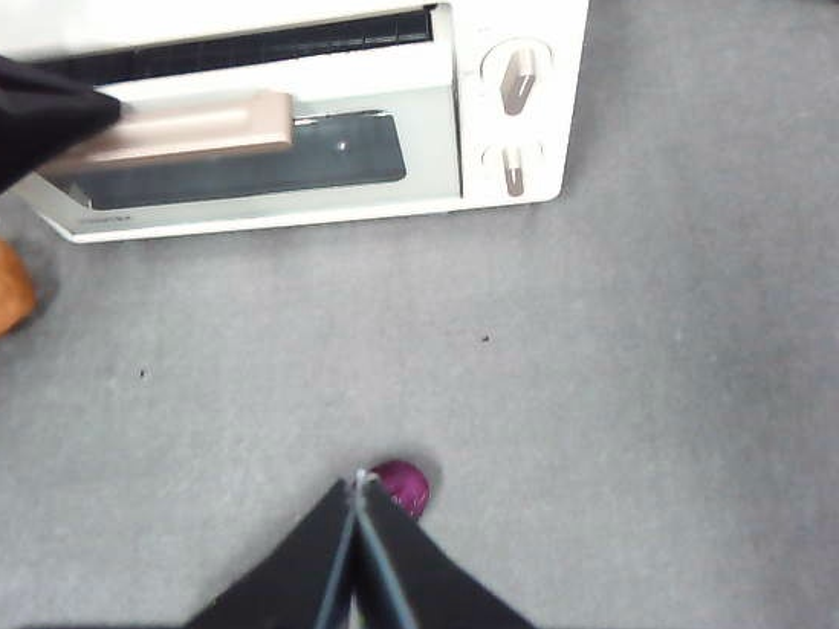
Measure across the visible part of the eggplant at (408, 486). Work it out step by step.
Physical size ≈ 3.4 cm
Opposite edges: (387, 461), (425, 505)
Apparent size = √((425 - 387)² + (505 - 461)²) = 58 px
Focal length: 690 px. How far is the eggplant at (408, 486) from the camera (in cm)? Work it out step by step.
Depth = focal length × physical size / apparent size = 690 × 3.4 / 58 = 40.4 cm
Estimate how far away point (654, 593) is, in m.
0.394
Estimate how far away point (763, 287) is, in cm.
45.1
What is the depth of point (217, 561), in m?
0.440
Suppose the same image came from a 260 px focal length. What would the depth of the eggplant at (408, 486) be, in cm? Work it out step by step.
Depth = focal length × physical size / apparent size = 260 × 3.4 / 58 = 15.2 cm
